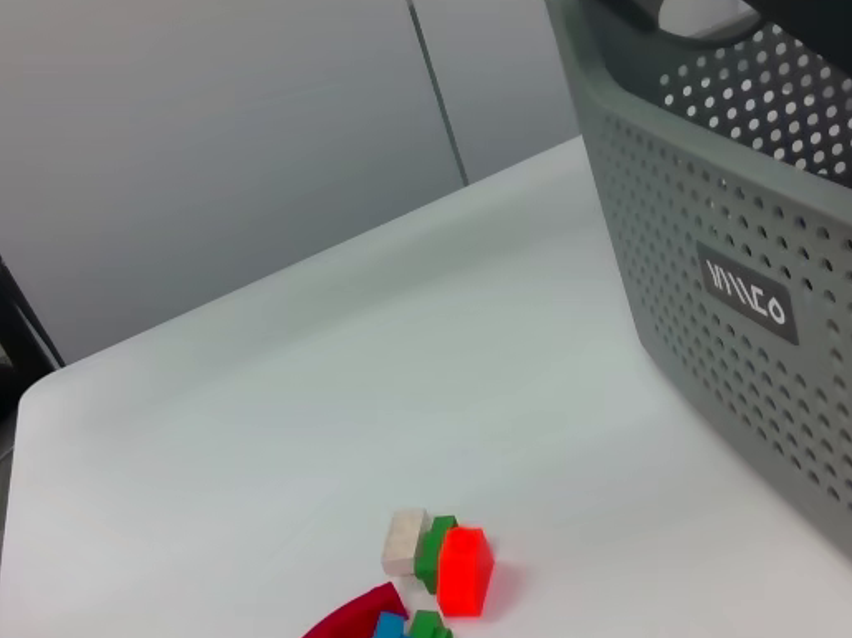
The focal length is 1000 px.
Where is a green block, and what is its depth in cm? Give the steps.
Pixel: (427, 561)
Edge pixels: (423, 582), (443, 516)
Size in pixels = sqrt((443 - 423)**2 + (582 - 516)**2) = 69 px
Real size ~ 3.1 cm
Distance = focal length * real size / size in pixels = 1000 * 3.1 / 69 = 44.9 cm
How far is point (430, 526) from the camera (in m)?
0.447
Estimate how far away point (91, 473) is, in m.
0.608
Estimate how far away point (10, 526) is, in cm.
59.1
